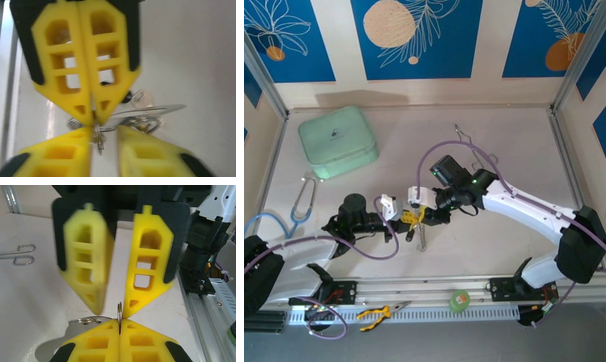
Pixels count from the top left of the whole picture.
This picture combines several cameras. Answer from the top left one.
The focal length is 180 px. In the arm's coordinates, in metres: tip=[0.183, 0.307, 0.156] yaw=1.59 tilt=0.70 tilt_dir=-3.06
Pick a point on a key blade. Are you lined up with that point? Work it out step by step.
Key blade: at (152, 109)
Where the gripper would land, going straight down: (109, 121)
Gap right in the image ≈ 0.056 m
Gap up in the image ≈ 0.016 m
Image right, in the arm's axes = (cos(yaw), sin(yaw)) = (cos(1.59), sin(1.59)) = (-0.019, 1.000)
Image up, in the arm's axes = (-sin(yaw), cos(yaw)) = (-1.000, -0.019)
Move = gap right * image right + gap up * image up = 0.056 * (-0.019, 1.000) + 0.016 * (-1.000, -0.019) = (-0.017, 0.056) m
New position = tip + move = (0.183, 0.307) + (-0.017, 0.056) = (0.166, 0.363) m
Length of the move = sqrt((-0.017)^2 + 0.056^2) = 0.059 m
Lined up (within 0.02 m)? 0.059 >= 0.02, so no
